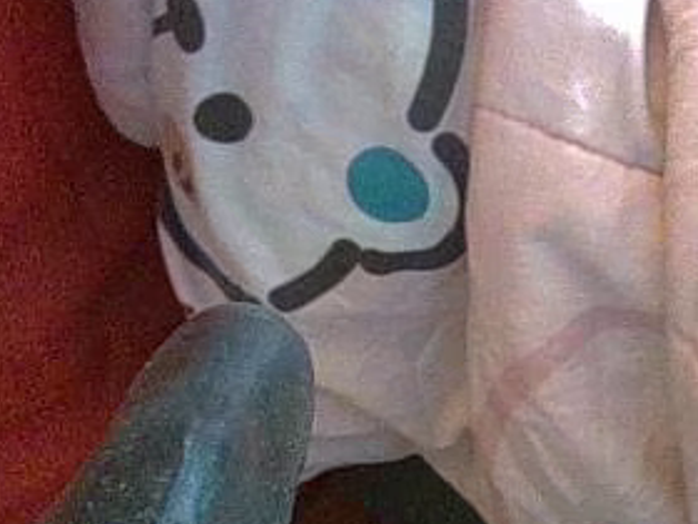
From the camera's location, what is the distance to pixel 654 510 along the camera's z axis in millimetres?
297

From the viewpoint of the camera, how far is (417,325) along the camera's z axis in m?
0.332

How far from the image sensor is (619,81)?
0.843 ft

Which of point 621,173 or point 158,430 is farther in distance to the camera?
point 621,173

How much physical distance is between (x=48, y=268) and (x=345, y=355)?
5.05 inches

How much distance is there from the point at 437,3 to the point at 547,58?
1.48 inches

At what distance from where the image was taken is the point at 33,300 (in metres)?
0.400

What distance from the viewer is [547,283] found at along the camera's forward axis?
0.280 metres

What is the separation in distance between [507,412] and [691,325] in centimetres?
7.8

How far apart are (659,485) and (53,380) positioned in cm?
25.1

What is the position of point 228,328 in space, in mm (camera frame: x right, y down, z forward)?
(-12, 6, 97)

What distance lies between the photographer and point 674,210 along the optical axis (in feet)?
0.825

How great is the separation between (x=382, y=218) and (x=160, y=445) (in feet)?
0.796

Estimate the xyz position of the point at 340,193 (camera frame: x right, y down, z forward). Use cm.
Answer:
(-0.3, -2.1, 31.7)

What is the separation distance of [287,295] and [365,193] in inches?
2.06

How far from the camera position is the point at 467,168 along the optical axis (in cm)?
29.3

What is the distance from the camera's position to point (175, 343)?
0.318 feet

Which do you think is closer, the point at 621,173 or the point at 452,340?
the point at 621,173

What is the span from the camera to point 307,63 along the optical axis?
0.304 m

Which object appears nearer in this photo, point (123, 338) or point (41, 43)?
point (41, 43)

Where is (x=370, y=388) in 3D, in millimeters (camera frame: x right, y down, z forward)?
(7, 45, 357)

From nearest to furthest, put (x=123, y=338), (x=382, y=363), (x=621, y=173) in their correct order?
1. (x=621, y=173)
2. (x=382, y=363)
3. (x=123, y=338)

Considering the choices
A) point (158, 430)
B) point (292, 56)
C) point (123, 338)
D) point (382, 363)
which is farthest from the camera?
point (123, 338)
